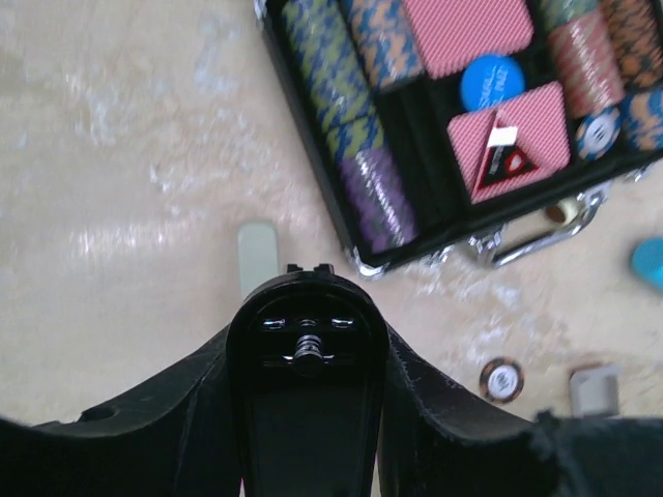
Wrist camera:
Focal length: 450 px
Question: Give me the direct distance from the stapler at pixel <306, 415> to point <213, 95>.
Options: 6.3 inches | 28.1 inches | 10.4 inches | 17.1 inches
Answer: 10.4 inches

Question: Camera distance of the stapler at pixel <306, 415>?
Options: 1.1 inches | 0.5 inches | 4.7 inches | 2.2 inches
Answer: 4.7 inches

Question: Find how much deeper point <601, 307> is than point <289, 157> in this image.
Options: 2.0 inches | 0.5 inches | 1.0 inches
Answer: 2.0 inches

Question: Compute the depth of point <335, 95> in camera coordinates.
Options: 11.4 inches | 20.4 inches
Answer: 11.4 inches

Question: What distance is point <213, 95> from the camera at?
Options: 12.6 inches | 4.5 inches | 7.5 inches | 2.6 inches
Answer: 12.6 inches

Question: Point <33, 367> and point <603, 261>: which one is nearer to the camera?
Options: point <603, 261> | point <33, 367>
Answer: point <33, 367>

Question: How far is point <289, 157> located from point <33, 367>?
Options: 70.8 inches | 18.2 inches | 35.9 inches | 9.2 inches
Answer: 9.2 inches

